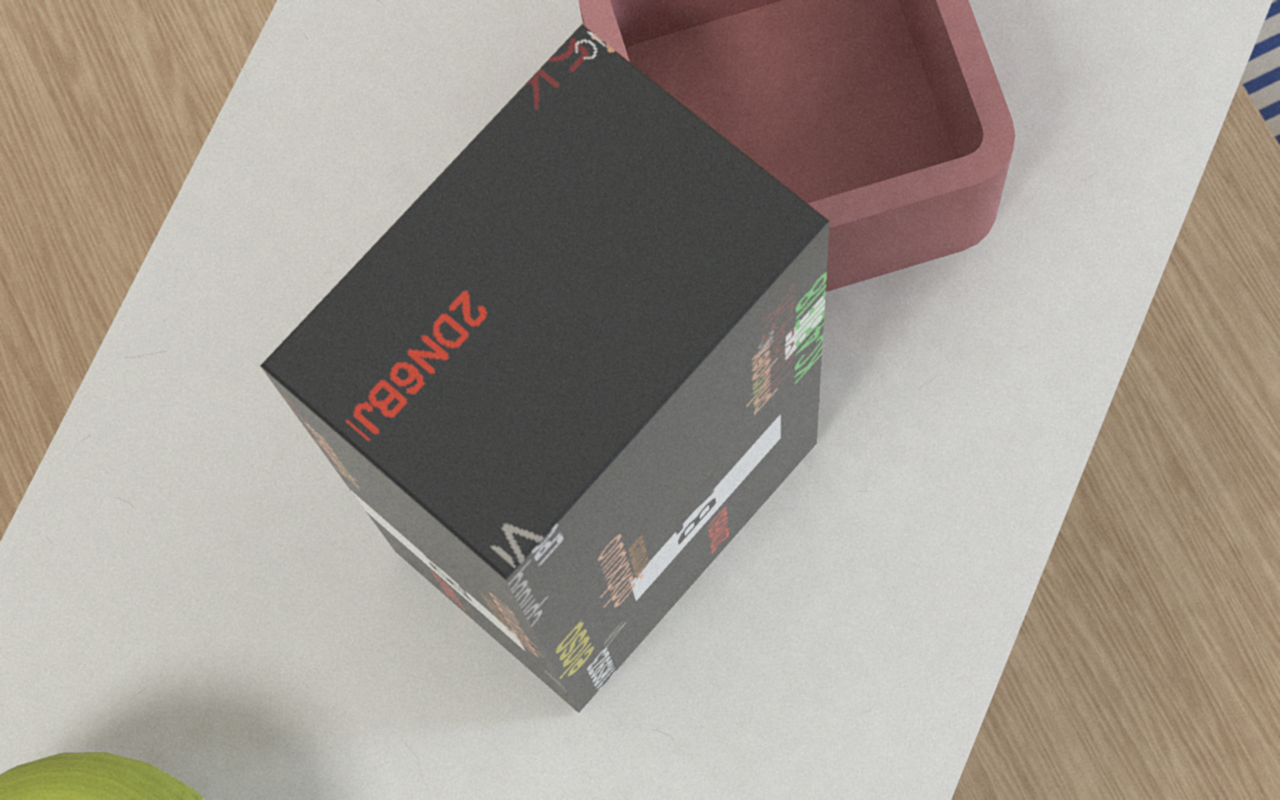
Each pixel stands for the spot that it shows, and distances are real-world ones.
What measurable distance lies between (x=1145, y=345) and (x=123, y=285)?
1.613 ft

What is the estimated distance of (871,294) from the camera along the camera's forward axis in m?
0.65

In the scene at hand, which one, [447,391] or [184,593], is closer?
[447,391]

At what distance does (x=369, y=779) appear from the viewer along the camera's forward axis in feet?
2.04

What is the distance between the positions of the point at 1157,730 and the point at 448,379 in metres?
0.70

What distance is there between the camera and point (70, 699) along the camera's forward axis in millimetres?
631

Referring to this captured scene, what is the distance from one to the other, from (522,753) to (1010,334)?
6.68 inches

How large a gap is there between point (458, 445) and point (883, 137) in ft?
0.76

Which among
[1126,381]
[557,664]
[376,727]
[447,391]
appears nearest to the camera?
[447,391]

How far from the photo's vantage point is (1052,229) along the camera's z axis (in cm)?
65.1

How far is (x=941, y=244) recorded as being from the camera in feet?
2.10

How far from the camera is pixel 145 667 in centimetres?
63.3

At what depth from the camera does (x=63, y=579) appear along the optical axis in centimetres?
64.0

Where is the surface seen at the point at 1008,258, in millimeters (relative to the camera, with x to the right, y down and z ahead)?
(99, -38, 650)

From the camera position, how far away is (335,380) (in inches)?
18.45

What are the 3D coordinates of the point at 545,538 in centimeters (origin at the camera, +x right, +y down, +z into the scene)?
(-1.8, 2.6, 46.0)

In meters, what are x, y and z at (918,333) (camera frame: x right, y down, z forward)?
(0.074, -0.018, 0.645)

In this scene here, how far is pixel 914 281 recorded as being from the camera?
0.65 metres

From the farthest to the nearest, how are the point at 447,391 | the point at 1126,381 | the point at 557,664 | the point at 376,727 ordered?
the point at 1126,381 > the point at 376,727 > the point at 557,664 > the point at 447,391

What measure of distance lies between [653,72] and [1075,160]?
11.8 cm

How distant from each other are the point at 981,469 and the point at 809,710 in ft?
0.26

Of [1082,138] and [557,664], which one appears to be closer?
[557,664]

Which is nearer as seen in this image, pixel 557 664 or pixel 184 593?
pixel 557 664
